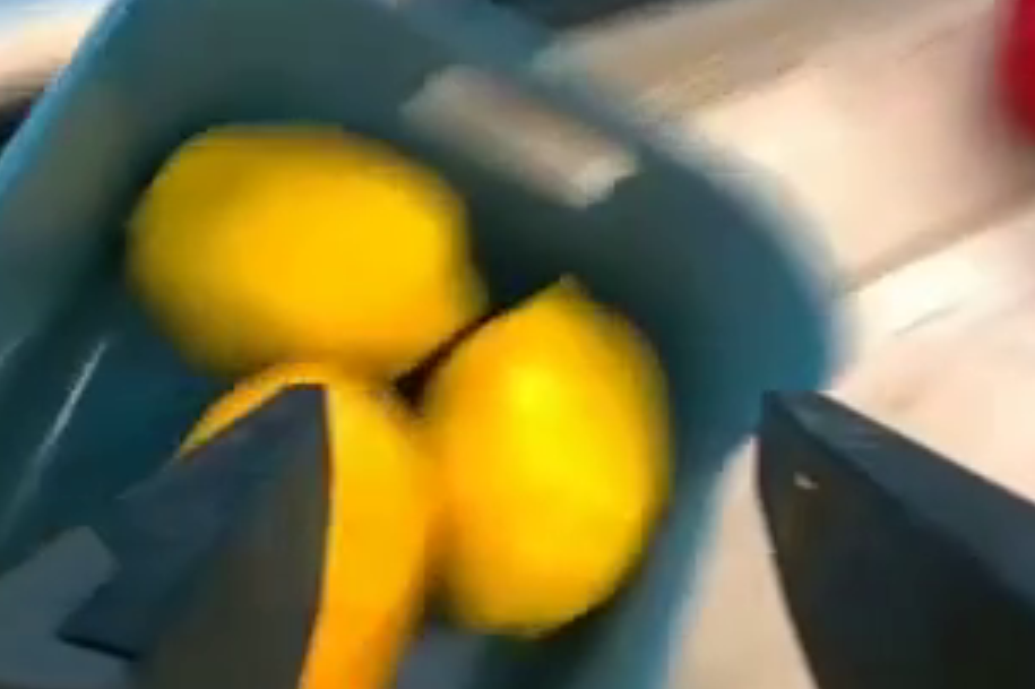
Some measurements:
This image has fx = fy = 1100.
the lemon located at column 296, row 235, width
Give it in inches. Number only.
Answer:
2.6
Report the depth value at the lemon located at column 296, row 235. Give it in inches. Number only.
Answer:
8.2
